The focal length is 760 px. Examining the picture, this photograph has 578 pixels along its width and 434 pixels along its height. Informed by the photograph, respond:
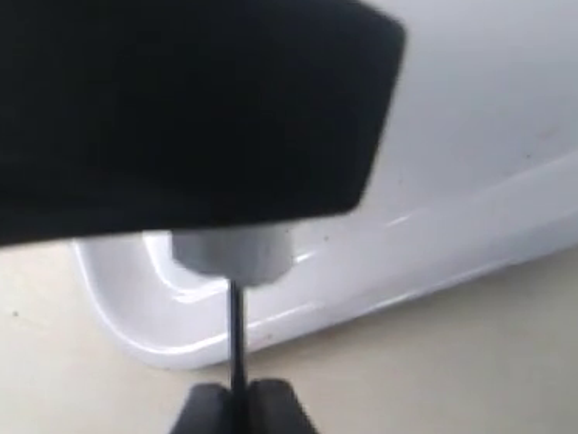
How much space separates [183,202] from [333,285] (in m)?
0.118

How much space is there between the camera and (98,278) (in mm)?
211

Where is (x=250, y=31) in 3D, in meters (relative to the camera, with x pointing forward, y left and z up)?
(0.065, 0.003, 0.016)

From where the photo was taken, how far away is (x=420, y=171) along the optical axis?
181mm

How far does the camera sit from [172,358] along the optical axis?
0.651ft

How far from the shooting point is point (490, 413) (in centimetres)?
17.5

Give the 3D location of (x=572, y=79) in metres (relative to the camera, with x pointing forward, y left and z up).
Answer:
(0.169, -0.060, 0.029)

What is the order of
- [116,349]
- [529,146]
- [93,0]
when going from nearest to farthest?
[93,0]
[529,146]
[116,349]

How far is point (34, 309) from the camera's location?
0.231 metres

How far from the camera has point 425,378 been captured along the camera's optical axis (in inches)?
7.13

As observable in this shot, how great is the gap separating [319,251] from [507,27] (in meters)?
0.066

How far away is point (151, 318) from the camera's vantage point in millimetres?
206

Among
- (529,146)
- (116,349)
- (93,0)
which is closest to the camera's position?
(93,0)

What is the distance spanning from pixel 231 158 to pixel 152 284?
14.7 cm

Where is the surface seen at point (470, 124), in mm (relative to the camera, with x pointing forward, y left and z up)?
(177, -41, 21)

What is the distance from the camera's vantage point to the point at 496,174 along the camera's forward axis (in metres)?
0.174

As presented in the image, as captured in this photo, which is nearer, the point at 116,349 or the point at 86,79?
the point at 86,79

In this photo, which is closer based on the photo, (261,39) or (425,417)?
(261,39)

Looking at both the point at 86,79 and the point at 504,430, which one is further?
the point at 504,430

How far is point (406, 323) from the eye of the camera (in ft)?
0.601

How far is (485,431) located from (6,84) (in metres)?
0.148

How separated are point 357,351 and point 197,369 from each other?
1.82 inches

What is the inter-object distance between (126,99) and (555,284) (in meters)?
0.131
